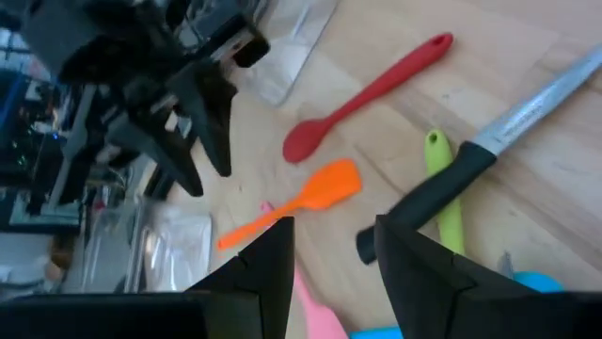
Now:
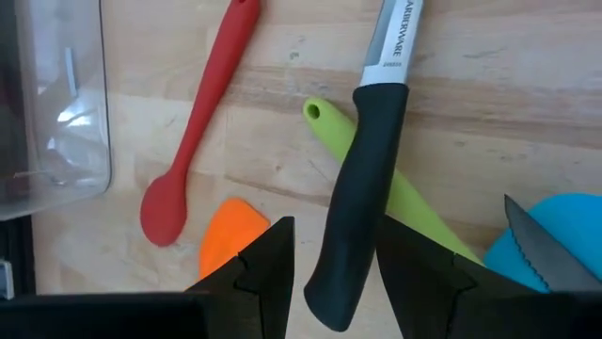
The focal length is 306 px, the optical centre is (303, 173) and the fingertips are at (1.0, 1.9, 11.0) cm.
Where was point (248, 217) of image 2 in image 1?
[351, 177]
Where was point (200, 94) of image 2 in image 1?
[371, 86]
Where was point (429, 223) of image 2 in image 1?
[451, 243]
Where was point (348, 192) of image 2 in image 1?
[416, 194]
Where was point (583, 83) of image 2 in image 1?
out of view
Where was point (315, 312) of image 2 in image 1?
[357, 243]
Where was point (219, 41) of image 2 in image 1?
[403, 62]
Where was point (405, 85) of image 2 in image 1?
[496, 157]
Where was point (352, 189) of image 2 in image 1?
[420, 194]
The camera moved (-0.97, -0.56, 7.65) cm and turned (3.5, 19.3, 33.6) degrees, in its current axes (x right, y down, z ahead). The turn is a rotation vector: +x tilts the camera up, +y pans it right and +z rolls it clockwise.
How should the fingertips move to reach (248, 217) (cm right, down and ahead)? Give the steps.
Match in image 1: (351, 177)
Lens distortion: small
Without the rotation = (351, 177) rotated by (-3.5, -19.3, -33.6) degrees = (252, 197)
Parallax in y = 197 - 217 = -20 px
Pixels from centre = 197 - 173 = 24 px
Depth = (focal length * move down - pixels from centre * move ahead) / parallax = (306 * (-0.56) - 24 * 7.65) / (-20) = (-171.36 - 183.6) / (-20) = -354.96 / (-20) = 17.7 cm
Right of the camera = (x - centre x) * depth / focal length = (248 - 303) * 17.7 / 306 = -3.2 cm
Down from the camera = (y - centre y) * depth / focal length = (217 - 173) * 17.7 / 306 = 2.5 cm
From the fingertips = (right, down, depth) - fingertips = (-3.2, 2.5, 17.7) - (1.0, 1.9, 11.0) = (-4.2, 0.6, 6.7) cm
Is that point where the fingertips would close? no
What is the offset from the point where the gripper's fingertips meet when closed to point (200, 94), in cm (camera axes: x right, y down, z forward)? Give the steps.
Match in image 1: (371, 86)
Lens distortion: small
Without the rotation = (371, 86) rotated by (-3.5, -19.3, -33.6) degrees = (218, 111)
Parallax in x = 218 - 200 = 18 px
Pixels from centre = 218 - 303 = -85 px
Depth = (focal length * move right - pixels from centre * move ahead) / parallax = (306 * (-0.97) - (-85) * 7.65) / 18 = (-296.82 - (-650.25)) / 18 = 353.43 / 18 = 19.6 cm
Right of the camera = (x - centre x) * depth / focal length = (200 - 303) * 19.6 / 306 = -6.6 cm
Down from the camera = (y - centre y) * depth / focal length = (94 - 173) * 19.6 / 306 = -5.1 cm
From the fingertips = (right, down, depth) - fingertips = (-6.6, -5.1, 19.6) - (1.0, 1.9, 11.0) = (-7.6, -7.0, 8.6) cm
Is that point where the fingertips would close? no
